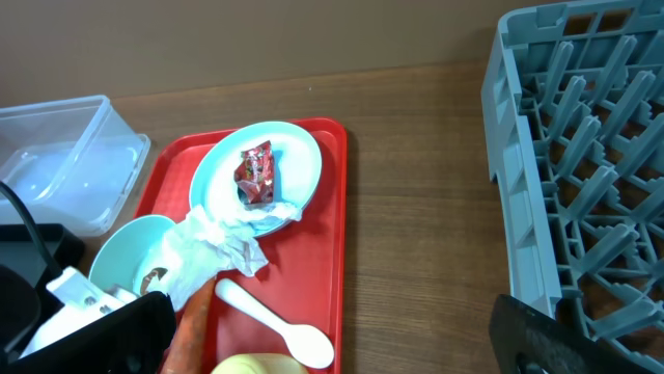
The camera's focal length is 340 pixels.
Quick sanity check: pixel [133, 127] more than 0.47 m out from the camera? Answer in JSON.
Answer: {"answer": true}
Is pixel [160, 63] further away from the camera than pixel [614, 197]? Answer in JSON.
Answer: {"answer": true}
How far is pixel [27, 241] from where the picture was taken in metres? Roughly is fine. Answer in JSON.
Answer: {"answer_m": 0.50}
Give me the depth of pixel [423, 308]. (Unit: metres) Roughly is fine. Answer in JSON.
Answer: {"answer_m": 0.32}
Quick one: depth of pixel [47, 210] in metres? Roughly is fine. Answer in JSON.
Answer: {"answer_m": 0.42}
